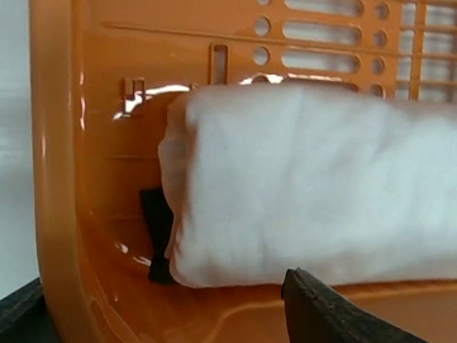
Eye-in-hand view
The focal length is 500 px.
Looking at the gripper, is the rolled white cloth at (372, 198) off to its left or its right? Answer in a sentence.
To grasp the rolled white cloth at (372, 198), the jaws have to slide right.
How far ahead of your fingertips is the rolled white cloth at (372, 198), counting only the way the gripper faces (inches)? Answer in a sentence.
The remaining forward travel before the fingers are even with the rolled white cloth at (372, 198) is 2.9in.
